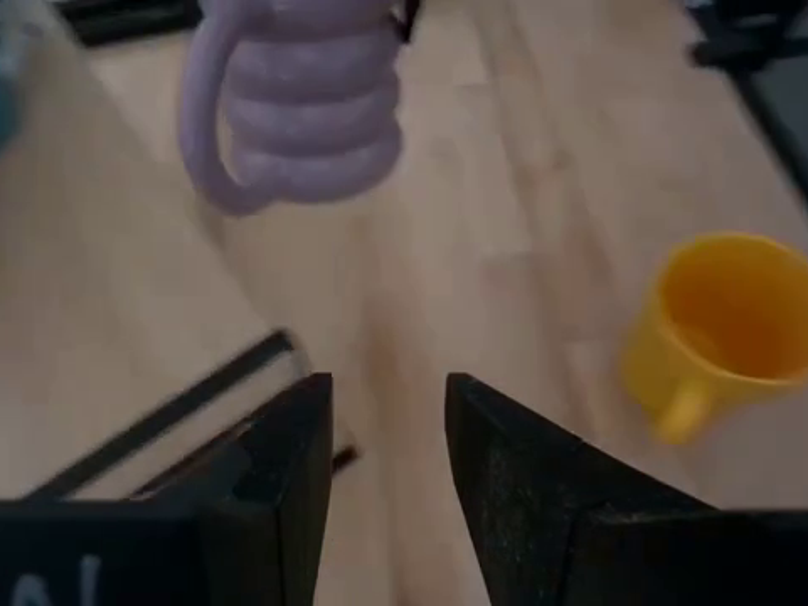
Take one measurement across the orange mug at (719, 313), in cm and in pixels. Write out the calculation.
True size ≈ 8.6 cm
Opposite edges: (686, 245), (761, 398)
Apparent size = √((761 − 686)² + (398 − 245)²) = 170 px
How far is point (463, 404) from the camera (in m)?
0.094
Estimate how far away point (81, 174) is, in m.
0.305
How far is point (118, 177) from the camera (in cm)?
30.0
